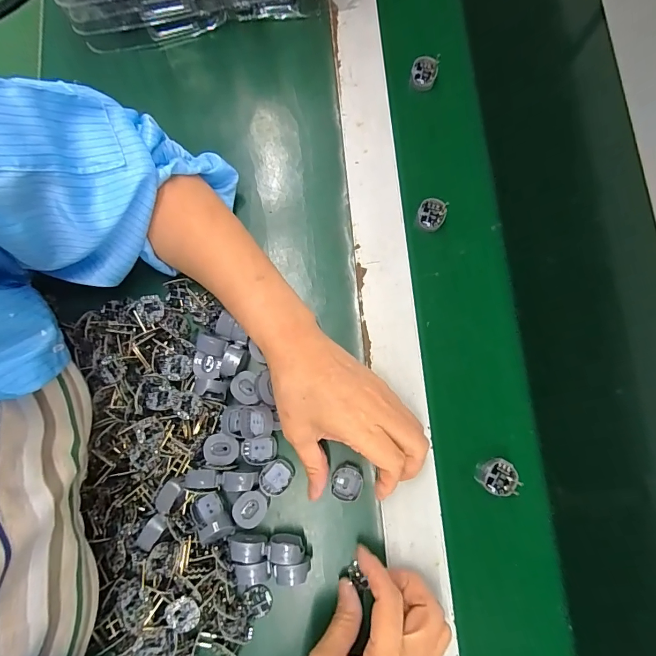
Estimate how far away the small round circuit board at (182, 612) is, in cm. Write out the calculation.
Opposite edges: (167, 625), (198, 606)
True span ~ 2.7 cm
Span in pixels = sqrt((198 - 167)**2 + (625 - 606)**2) = 36 px
Focal length ~ 400 px
Distance = focal length * true span / span in pixels = 400 * 2.7 / 36 = 30.0 cm
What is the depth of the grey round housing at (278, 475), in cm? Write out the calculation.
Opposite edges: (276, 458), (276, 496)
True span ~ 3.1 cm
Span in pixels = 496 - 458 = 38 px
Distance = focal length * true span / span in pixels = 400 * 3.1 / 38 = 32.6 cm
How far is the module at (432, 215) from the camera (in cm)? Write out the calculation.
Opposite edges: (432, 197), (432, 232)
True span ~ 3.3 cm
Span in pixels = 232 - 197 = 35 px
Distance = focal length * true span / span in pixels = 400 * 3.3 / 35 = 37.7 cm
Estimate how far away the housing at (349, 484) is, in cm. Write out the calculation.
Opposite edges: (346, 462), (346, 502)
True span ~ 3.2 cm
Span in pixels = 502 - 462 = 40 px
Distance = focal length * true span / span in pixels = 400 * 3.2 / 40 = 32.0 cm
